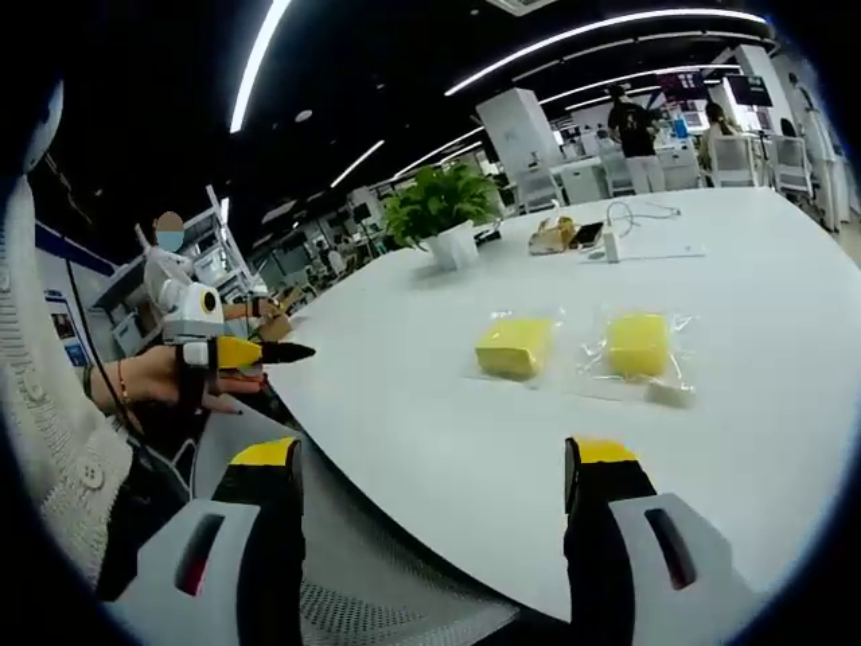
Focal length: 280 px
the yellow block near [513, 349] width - 9.8cm
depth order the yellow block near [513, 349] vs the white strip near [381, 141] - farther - the white strip
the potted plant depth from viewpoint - 72.2cm
